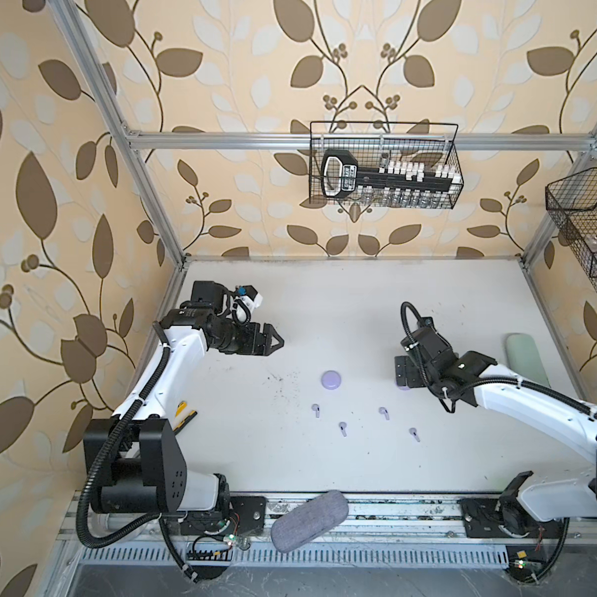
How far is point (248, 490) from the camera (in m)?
0.79
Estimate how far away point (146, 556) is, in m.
0.72
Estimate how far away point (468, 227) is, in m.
1.17
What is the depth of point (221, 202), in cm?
110.5
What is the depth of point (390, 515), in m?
0.76
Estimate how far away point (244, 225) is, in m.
1.16
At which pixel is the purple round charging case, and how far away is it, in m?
(331, 379), 0.941 m
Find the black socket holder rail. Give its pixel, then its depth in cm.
(343, 175), 85.0 cm
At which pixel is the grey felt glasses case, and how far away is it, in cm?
(325, 511), 72.8 cm
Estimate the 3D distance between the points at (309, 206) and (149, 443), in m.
0.83
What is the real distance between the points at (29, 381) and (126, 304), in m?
0.35
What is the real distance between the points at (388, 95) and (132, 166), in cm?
68.9
